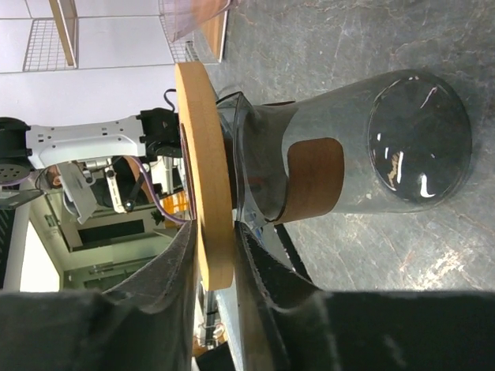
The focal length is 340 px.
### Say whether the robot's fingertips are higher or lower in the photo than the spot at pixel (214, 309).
In the photo, the robot's fingertips appear higher than the spot at pixel (214, 309).

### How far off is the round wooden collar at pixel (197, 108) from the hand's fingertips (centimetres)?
My estimate: 5.3cm.

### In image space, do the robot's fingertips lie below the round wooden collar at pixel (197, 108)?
Yes.

